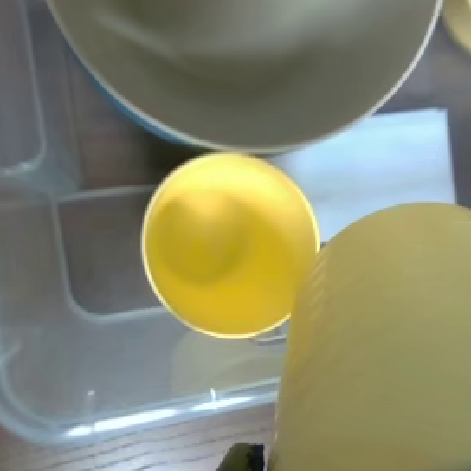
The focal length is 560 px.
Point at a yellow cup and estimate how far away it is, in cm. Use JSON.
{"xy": [229, 222], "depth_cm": 28.3}
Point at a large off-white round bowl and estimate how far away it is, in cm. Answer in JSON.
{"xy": [248, 54], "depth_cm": 29.7}
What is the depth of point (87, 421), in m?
0.189
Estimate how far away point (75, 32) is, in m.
0.215
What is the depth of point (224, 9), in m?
0.295
